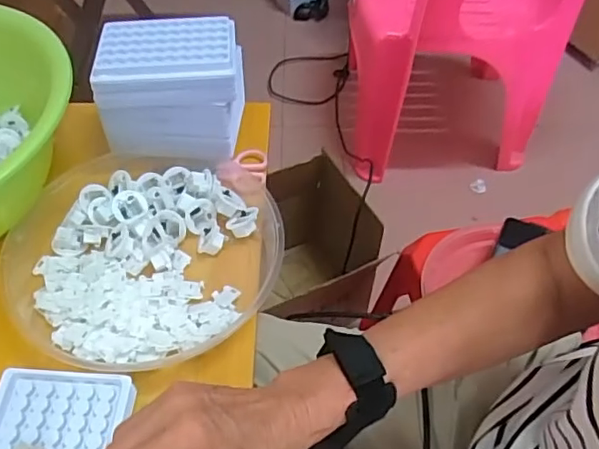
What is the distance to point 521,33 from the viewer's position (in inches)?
43.98

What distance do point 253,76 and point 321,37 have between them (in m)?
0.23

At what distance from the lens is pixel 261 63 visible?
5.358ft

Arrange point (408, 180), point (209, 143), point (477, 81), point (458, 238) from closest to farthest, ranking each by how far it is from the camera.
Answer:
point (209, 143) → point (458, 238) → point (408, 180) → point (477, 81)

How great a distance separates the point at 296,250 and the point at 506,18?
22.36 inches

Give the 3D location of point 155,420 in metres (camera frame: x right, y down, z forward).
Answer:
(-0.078, 0.106, 0.286)

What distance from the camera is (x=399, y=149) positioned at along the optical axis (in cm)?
135.9

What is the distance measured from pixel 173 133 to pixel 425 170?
0.84 metres

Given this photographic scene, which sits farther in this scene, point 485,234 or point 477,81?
point 477,81

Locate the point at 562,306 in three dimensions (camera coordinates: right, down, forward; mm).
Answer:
(167, 54, 368)

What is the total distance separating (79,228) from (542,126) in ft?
4.18

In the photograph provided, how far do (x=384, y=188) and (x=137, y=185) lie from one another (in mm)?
820

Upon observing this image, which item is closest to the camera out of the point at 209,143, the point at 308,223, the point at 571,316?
the point at 571,316

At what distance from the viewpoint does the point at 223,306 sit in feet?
1.50

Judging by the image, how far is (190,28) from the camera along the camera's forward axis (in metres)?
0.54

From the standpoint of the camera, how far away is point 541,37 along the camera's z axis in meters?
1.14

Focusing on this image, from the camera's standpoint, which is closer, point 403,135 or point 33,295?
point 33,295

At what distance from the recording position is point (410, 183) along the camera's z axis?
128.8cm

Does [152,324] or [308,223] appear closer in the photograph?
[152,324]

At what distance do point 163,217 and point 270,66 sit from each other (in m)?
1.22

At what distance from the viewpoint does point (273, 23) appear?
166.3cm

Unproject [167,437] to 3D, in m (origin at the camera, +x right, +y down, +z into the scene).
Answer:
(-0.069, 0.111, 0.276)

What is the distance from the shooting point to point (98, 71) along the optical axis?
1.603ft
